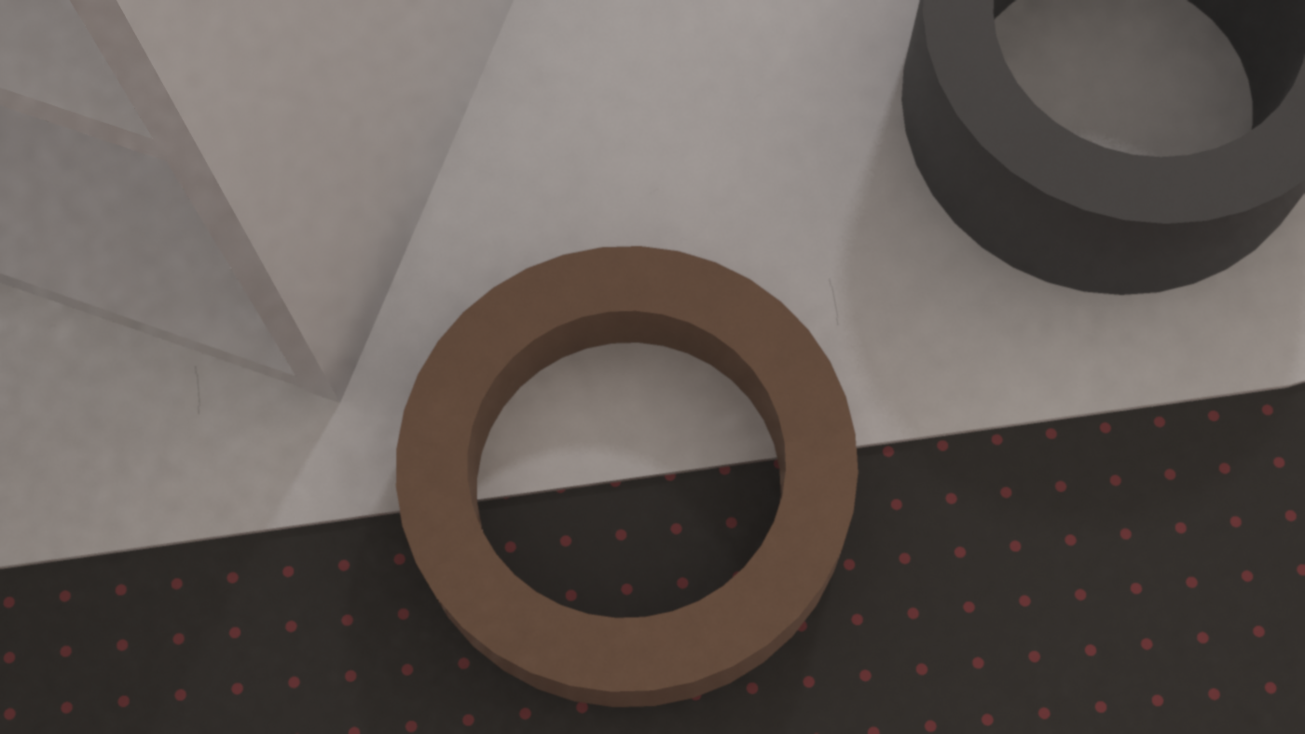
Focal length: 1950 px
Prompt: what is distance of point (440, 38) to the camera
Use a full sentence.
Response: Along the camera's viewing axis, point (440, 38) is 475 millimeters out.

Prompt: Next: point (1111, 259) or point (321, 129), which is closer to the camera? Use a full sentence.
Response: Of the two, point (1111, 259) and point (321, 129), the one nearest the camera is point (321, 129).

Prompt: What's the range from the camera to point (803, 698)? Use a full sentence.
Response: From the lens, point (803, 698) is about 473 millimeters away.

Prompt: I want to know how far point (779, 437) is from the camera. Use a full sentence.
Response: The range from the camera to point (779, 437) is 474 millimeters.

Prompt: depth of point (964, 328)
Use a full sentence.
Response: Point (964, 328) has a depth from the camera of 500 millimeters.

